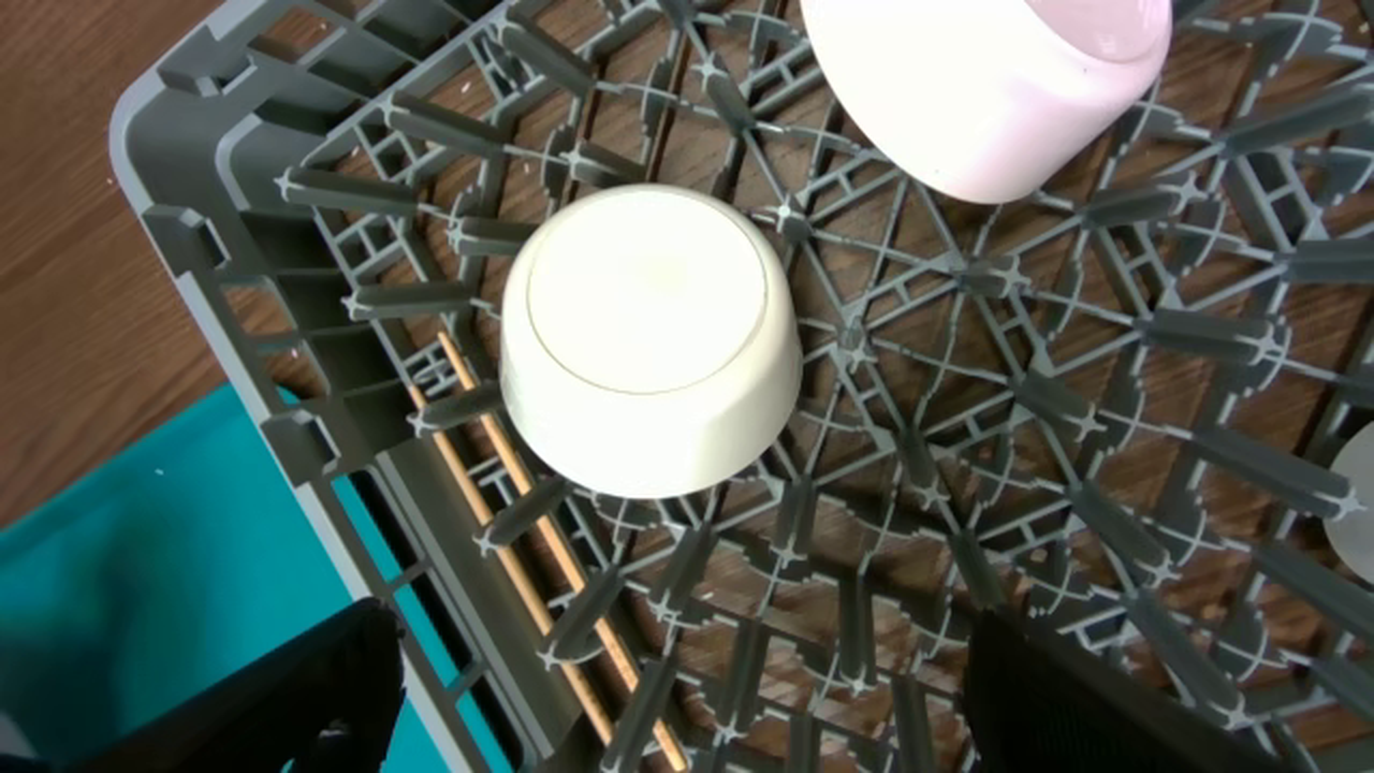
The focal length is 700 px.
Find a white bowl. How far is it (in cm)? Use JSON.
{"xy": [651, 351], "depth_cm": 22.4}
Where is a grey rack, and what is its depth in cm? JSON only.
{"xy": [340, 183], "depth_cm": 28.9}
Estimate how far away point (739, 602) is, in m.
0.343
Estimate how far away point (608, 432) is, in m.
0.224
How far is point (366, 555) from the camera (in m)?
0.280
